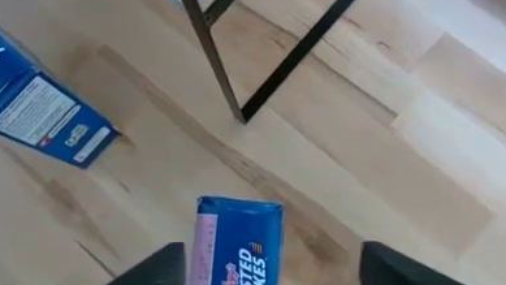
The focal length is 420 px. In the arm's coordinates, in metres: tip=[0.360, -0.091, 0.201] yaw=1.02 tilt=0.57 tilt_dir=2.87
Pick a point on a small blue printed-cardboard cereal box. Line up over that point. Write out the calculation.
Small blue printed-cardboard cereal box: at (236, 277)
Where the gripper would land: (307, 266)
Offset right in the picture ≈ -0.027 m
Offset up in the picture ≈ -0.005 m
Picture right, in the arm's axes = (cos(yaw), sin(yaw)) = (cos(1.02), sin(1.02)) = (0.523, 0.852)
Picture up, in the arm's axes = (-sin(yaw), cos(yaw)) = (-0.852, 0.523)
Move = offset right * picture right + offset up * picture up = -0.027 * (0.523, 0.852) + (-0.005) * (-0.852, 0.523) = (-0.010, -0.026) m
Goal = tip + move = (0.360, -0.091) + (-0.010, -0.026) = (0.350, -0.117) m
Length of the move = sqrt((-0.010)^2 + (-0.026)^2) = 0.028 m
Already lined up (within 0.02 m)? 0.028 >= 0.02, so no
